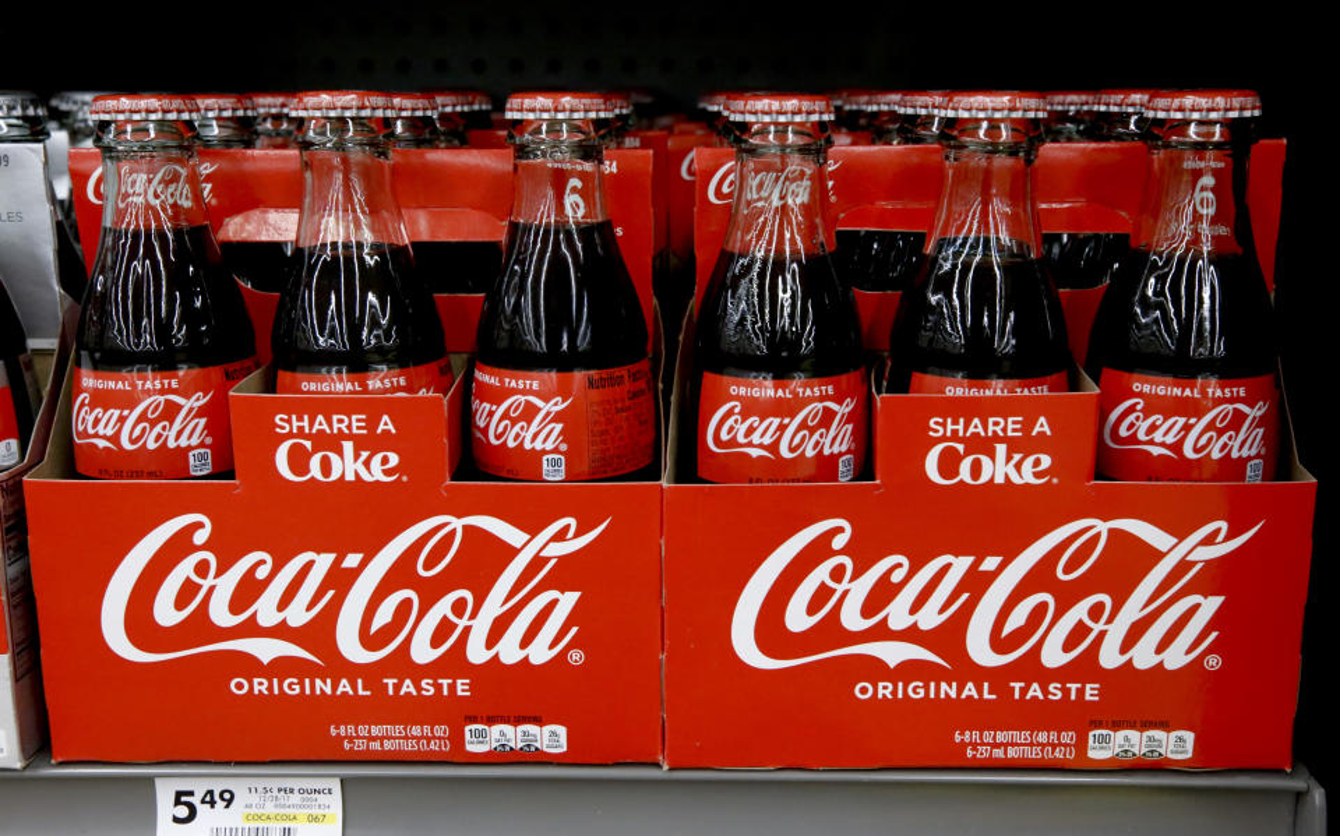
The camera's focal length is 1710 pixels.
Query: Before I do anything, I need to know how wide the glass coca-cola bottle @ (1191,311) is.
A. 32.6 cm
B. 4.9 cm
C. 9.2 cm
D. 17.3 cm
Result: B
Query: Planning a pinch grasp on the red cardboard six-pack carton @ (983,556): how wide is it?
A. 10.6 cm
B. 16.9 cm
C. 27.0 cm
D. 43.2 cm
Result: B
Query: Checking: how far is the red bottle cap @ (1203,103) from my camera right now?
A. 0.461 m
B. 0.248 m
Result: A
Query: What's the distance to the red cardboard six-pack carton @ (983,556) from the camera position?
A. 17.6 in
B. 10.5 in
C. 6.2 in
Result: A
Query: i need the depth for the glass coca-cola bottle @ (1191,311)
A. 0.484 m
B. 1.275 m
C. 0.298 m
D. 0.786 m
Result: A
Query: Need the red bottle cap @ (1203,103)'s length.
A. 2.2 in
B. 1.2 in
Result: B
